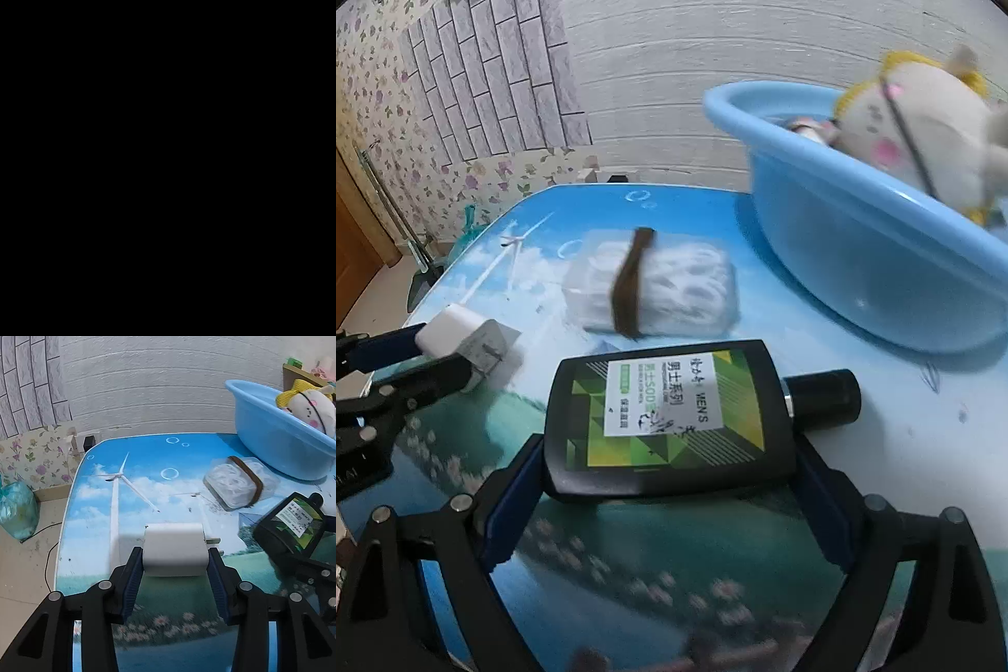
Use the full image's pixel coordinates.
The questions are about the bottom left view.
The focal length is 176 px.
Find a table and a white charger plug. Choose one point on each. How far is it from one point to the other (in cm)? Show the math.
Table: at (104, 515), depth ≈ 16.6 cm
White charger plug: at (174, 549), depth ≈ 11.5 cm
Gap in the image plane ≈ 7.3 cm
Depth gap = 16.6 − 11.5 = 5.1 cm
Straight-line distance = √(gap in the image plane² + depth gap²) = √(7.3² + 5.1²) = 8.9 cm
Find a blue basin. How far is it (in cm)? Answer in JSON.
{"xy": [282, 441], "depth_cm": 17.7}
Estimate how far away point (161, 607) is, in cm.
11.5
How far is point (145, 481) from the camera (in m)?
0.200
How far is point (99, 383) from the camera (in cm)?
47.2
